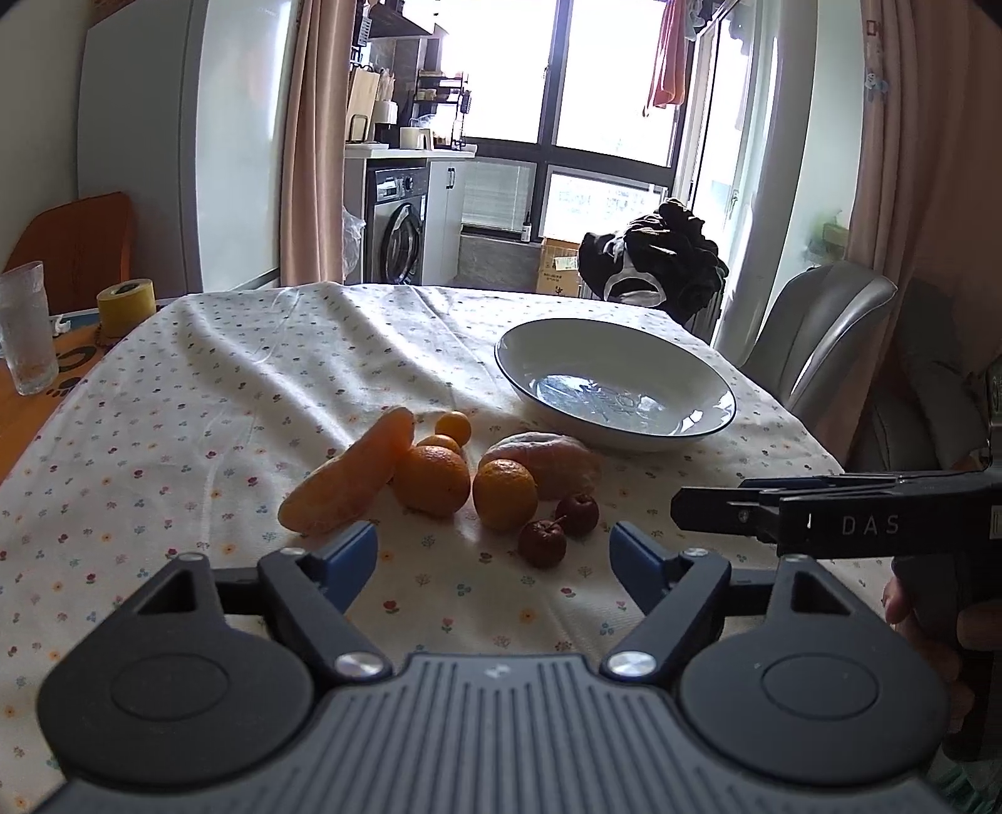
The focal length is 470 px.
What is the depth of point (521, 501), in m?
0.247
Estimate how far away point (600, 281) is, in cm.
130.8
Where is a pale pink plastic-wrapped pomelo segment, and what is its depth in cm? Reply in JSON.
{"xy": [562, 464], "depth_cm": 27.2}
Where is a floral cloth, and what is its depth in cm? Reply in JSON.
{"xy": [182, 442], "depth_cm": 27.6}
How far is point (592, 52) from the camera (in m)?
2.098
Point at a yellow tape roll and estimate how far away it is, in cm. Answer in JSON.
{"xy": [126, 303], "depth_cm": 41.1}
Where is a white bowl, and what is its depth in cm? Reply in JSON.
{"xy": [603, 382], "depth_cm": 42.1}
